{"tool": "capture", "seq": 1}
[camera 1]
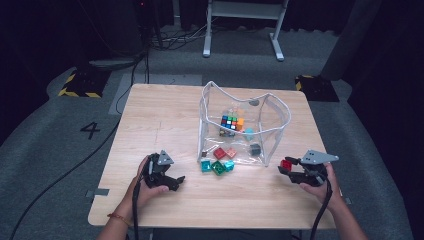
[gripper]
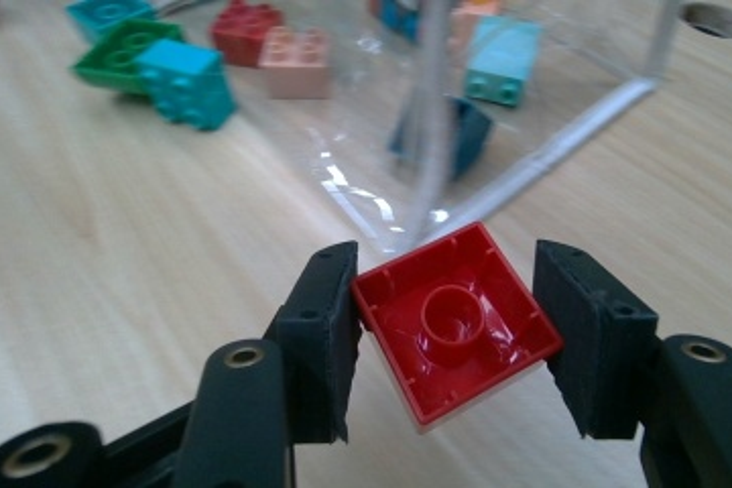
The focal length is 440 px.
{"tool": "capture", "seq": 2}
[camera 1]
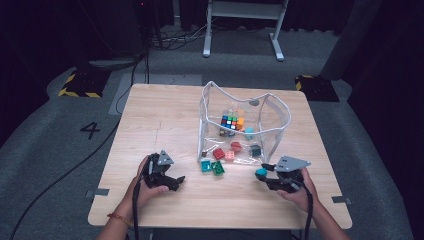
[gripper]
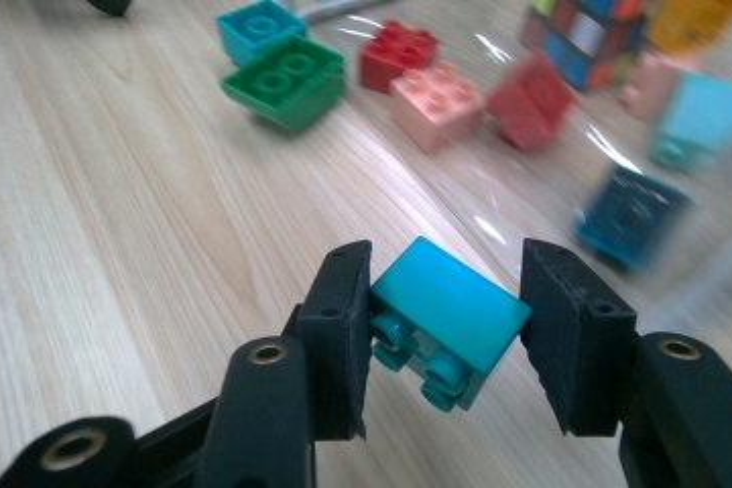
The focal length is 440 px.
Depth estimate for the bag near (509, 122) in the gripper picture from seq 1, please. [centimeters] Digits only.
23.2

